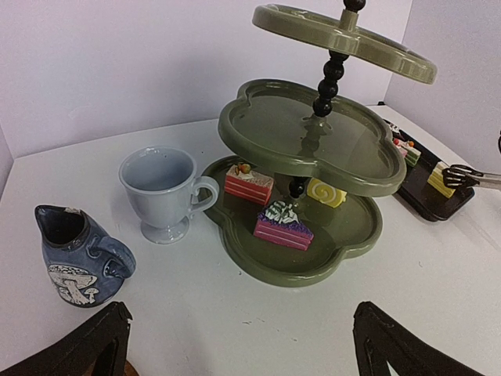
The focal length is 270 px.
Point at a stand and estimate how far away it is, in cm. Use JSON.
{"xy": [314, 134], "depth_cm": 28.4}
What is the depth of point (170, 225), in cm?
30.0
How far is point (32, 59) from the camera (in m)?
0.342
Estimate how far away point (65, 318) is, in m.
0.220
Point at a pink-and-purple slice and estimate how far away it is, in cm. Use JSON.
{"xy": [282, 227], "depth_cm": 31.8}
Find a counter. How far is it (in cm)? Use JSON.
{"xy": [447, 265], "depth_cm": 31.9}
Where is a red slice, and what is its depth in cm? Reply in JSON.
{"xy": [249, 183], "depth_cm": 37.1}
